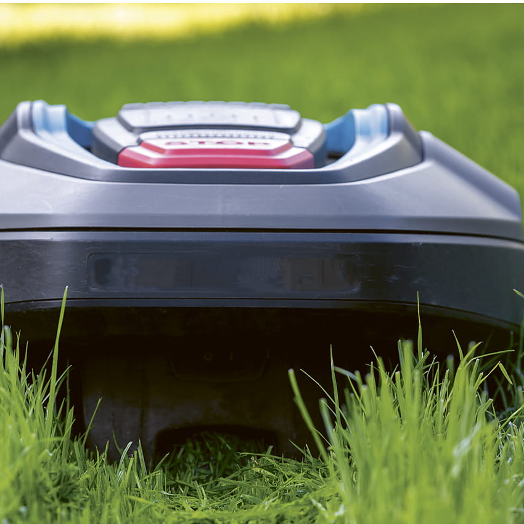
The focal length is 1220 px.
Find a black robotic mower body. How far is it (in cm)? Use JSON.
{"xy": [204, 259], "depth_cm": 69.2}
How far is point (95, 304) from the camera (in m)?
0.70
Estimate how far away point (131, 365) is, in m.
0.77
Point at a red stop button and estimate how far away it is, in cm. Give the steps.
Pixel: (216, 154)
Edges: (119, 154), (312, 154)
Size in the image = 312 − 119 = 193 px
Physical size ≈ 11.7 cm
Distance = focal length × physical size ÷ size in the image = 1220 × 11.7 ÷ 193 = 74.0 cm
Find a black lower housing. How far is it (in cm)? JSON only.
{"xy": [204, 314], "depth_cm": 69.9}
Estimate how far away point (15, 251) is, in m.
0.71
